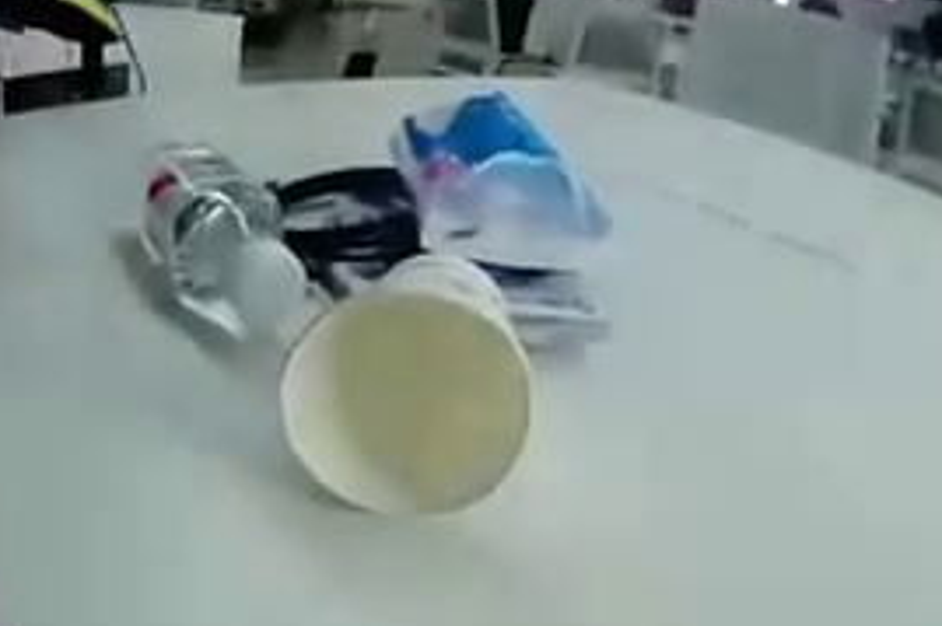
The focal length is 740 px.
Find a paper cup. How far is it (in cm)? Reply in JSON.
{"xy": [404, 393], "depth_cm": 21.2}
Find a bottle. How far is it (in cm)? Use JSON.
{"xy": [211, 218], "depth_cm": 30.2}
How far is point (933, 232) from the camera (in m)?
0.717
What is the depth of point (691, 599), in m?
0.215
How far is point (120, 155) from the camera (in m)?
0.568
